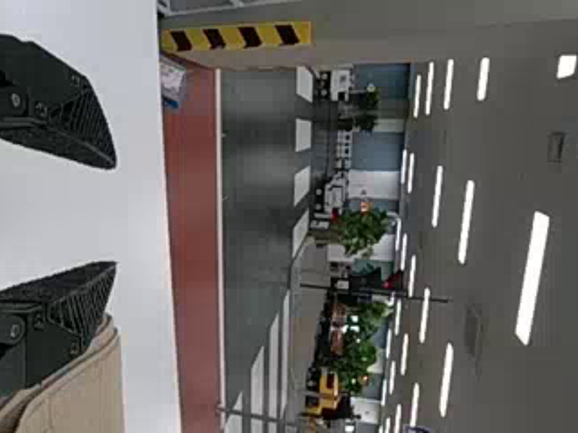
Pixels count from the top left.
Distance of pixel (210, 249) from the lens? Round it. 10 feet
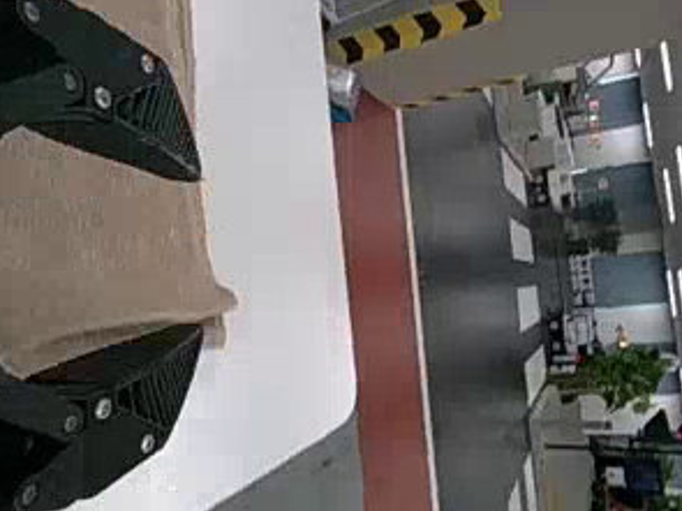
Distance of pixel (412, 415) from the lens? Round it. 9 feet
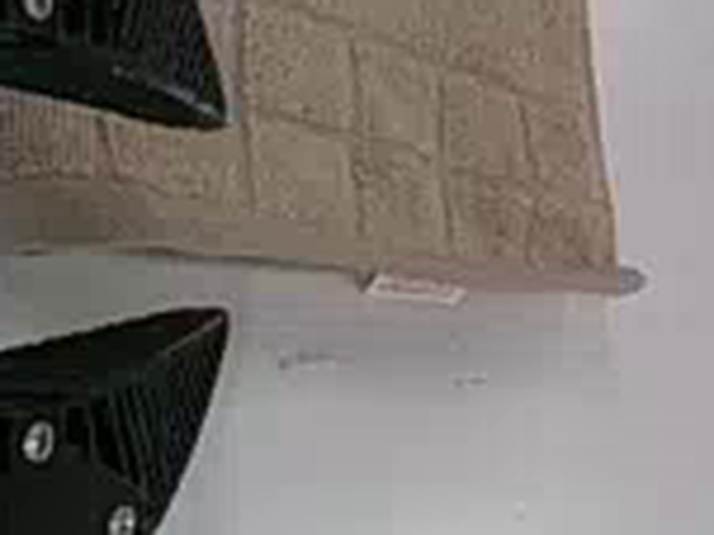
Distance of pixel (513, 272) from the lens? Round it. 1 foot
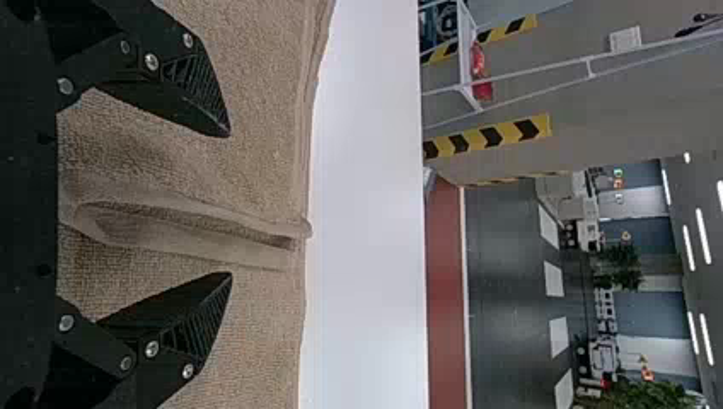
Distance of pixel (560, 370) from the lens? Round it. 20 feet
